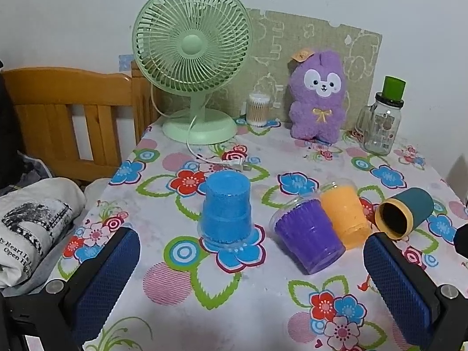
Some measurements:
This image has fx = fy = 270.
Between the orange cup at <344, 215> and the purple plush toy, which is nearer the lens?
=> orange cup
Checking: how far is the cotton swab jar at <258, 109> from the orange cup at <344, 215> in centimetres? Number only.
=> 40.1
